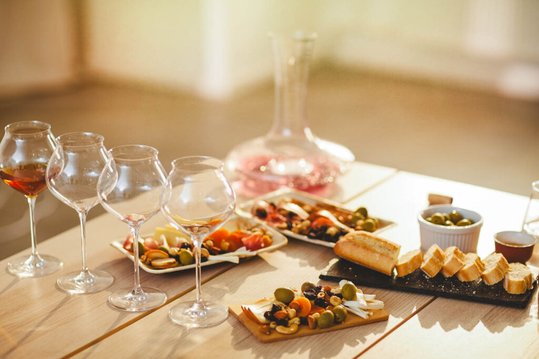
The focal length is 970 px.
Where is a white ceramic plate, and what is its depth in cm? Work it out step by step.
Position in the image: (219, 258)
Opposite edges: (110, 245), (285, 237)
Span in pixels = √((285 − 110)² + (245 − 237)²) = 175 px
Actual span ≈ 26.0 cm
Depth = focal length × actual span / span in pixels = 970 × 26.0 / 175 = 144.1 cm
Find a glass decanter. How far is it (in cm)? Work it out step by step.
Position in the image: (288, 131)
Opposite edges: (283, 186), (298, 31)
Span in pixels = √((298 − 283)² + (186 − 31)²) = 156 px
Actual span ≈ 28.2 cm
Depth = focal length × actual span / span in pixels = 970 × 28.2 / 156 = 175.3 cm
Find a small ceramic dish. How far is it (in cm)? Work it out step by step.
Position in the image: (448, 232)
Opposite edges: (419, 226), (478, 233)
Span in pixels = √((478 − 419)² + (233 − 226)²) = 59 px
Actual span ≈ 8.9 cm
Depth = focal length × actual span / span in pixels = 970 × 8.9 / 59 = 146.3 cm
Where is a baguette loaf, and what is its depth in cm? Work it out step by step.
Position in the image: (368, 250)
Opposite edges: (337, 242), (396, 259)
Span in pixels = √((396 − 337)² + (259 − 242)²) = 61 px
Actual span ≈ 8.8 cm
Depth = focal length × actual span / span in pixels = 970 × 8.8 / 61 = 139.9 cm
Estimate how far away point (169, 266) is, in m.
1.368
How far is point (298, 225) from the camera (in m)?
1.513
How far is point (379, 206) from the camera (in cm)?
166.6
